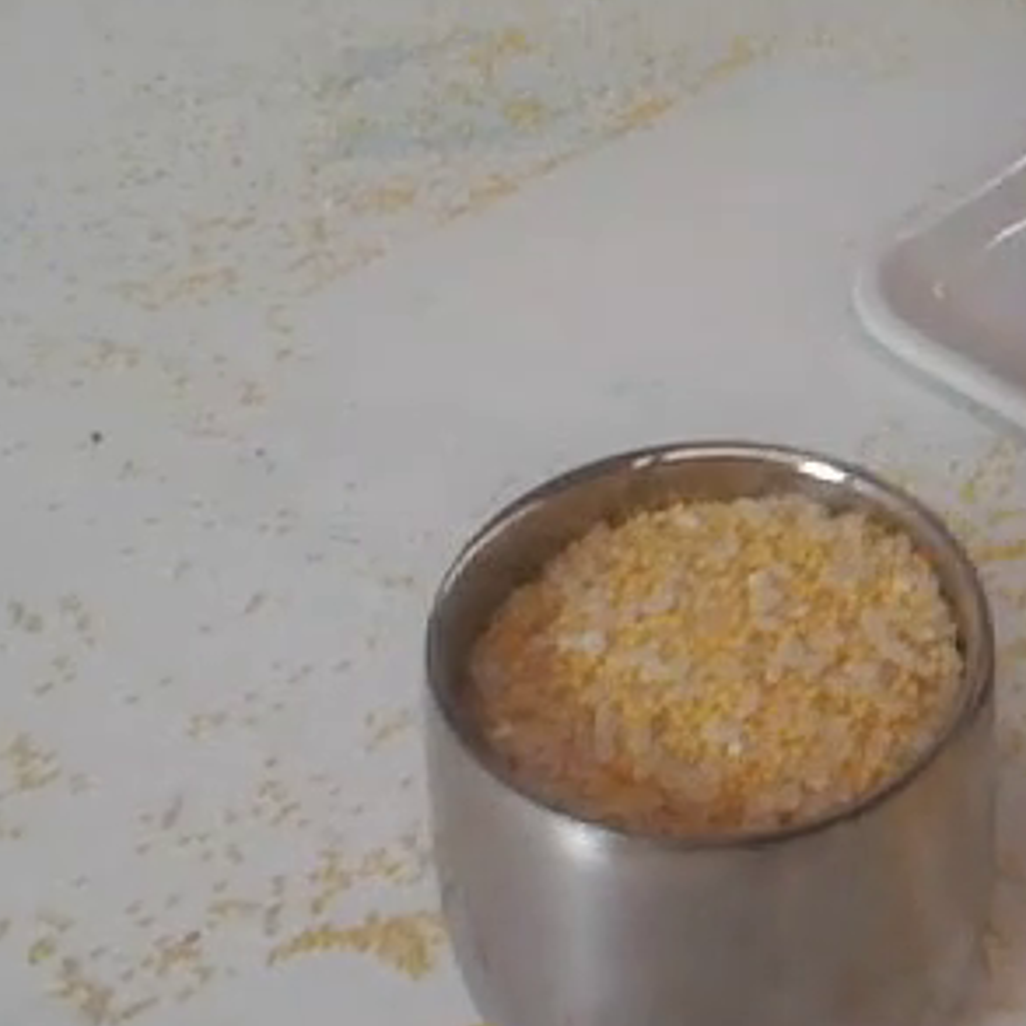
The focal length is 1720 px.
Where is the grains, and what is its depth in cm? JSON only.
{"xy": [719, 660], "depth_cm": 20.5}
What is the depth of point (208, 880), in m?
0.28
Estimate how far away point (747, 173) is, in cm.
41.4
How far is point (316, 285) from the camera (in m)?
0.39
